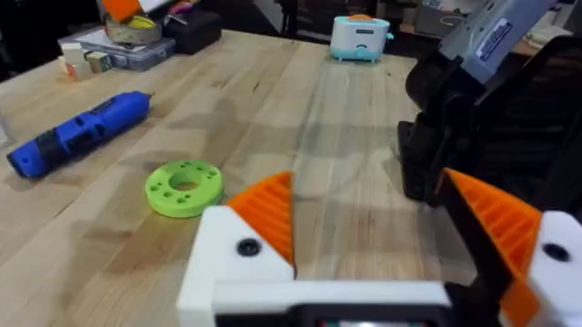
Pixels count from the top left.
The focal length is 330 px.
1. Give me the range from the camera to the bright-green disc seen at x=183, y=187.
405 mm
2. How far would I have to move to get from the bright-green disc seen at x=183, y=187 to the screwdriver seen at x=78, y=133 in a straight line?
156 mm
3. What distance is the surface at x=258, y=163 from the camera at?
459 mm
4. whats closer to the camera the screwdriver seen at x=78, y=133 or the surface at x=377, y=146
the screwdriver seen at x=78, y=133
5. In this picture, how far from the camera is the surface at x=43, y=110?
523 mm
6. How much distance separates the camera from the surface at x=343, y=211?
400 mm
7. Am I right that the surface at x=306, y=225 is closer to the camera than the surface at x=114, y=260, or not?
no
